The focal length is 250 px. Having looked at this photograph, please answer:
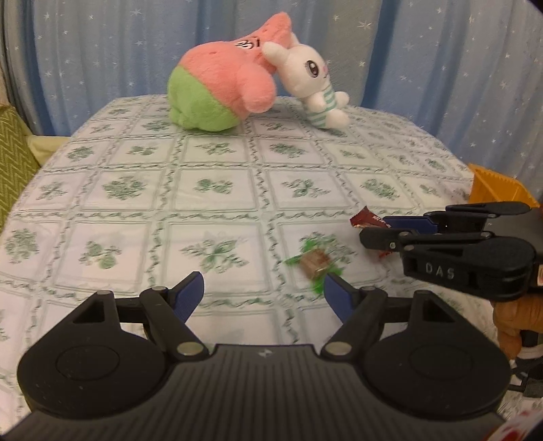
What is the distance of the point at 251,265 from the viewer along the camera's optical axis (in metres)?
0.198

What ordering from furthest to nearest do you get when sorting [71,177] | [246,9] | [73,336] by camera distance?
[246,9], [71,177], [73,336]

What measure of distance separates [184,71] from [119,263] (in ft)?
0.873

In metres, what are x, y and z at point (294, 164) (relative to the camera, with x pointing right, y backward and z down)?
(0.037, -0.315, -0.063)

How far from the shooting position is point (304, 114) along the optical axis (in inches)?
18.36

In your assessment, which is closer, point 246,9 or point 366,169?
point 366,169

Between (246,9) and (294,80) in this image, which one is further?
(246,9)

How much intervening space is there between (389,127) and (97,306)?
1.974ft

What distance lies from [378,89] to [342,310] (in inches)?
28.91

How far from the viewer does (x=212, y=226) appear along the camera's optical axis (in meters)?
0.222

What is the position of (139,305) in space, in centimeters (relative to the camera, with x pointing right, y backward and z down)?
(-4.9, -8.6, 3.5)

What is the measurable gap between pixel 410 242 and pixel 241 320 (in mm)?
127

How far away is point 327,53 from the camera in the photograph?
538 millimetres

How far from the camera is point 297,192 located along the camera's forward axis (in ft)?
0.891

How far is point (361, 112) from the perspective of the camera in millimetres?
559

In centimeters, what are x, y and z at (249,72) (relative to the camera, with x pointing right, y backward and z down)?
(-2.0, -29.1, -18.3)

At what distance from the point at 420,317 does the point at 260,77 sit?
31.3 centimetres

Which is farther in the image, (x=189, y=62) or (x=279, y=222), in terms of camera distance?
(x=189, y=62)

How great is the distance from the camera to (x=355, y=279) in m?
0.198

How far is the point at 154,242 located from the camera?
0.656 feet

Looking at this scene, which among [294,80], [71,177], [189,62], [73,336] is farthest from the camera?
[294,80]

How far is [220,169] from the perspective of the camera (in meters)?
0.287

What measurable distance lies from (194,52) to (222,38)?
412mm
